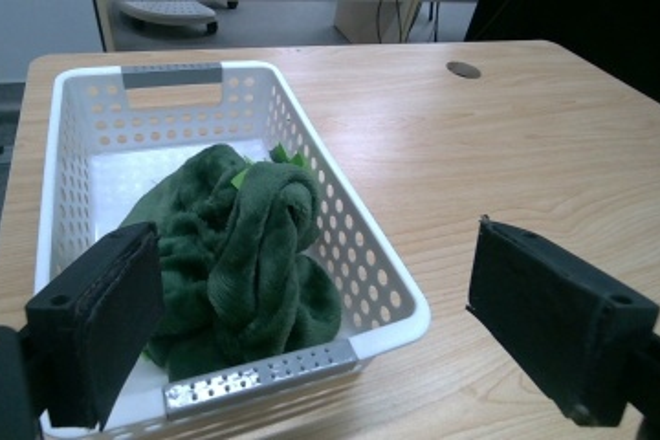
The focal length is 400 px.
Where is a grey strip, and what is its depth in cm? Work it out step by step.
Pixel: (202, 393)
Endpoints: (166, 403), (354, 354)
Apparent size = √((354 - 166)² + (403 - 354)²) = 194 px
True size ≈ 7.9 cm
Depth = focal length · true size / apparent size = 400 · 7.9 / 194 = 16.3 cm
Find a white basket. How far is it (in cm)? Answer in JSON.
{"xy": [121, 142], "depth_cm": 34.4}
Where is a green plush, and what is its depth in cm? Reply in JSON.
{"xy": [252, 297], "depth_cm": 19.3}
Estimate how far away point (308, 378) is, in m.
0.169
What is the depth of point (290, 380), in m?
0.163
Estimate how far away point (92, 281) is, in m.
0.070
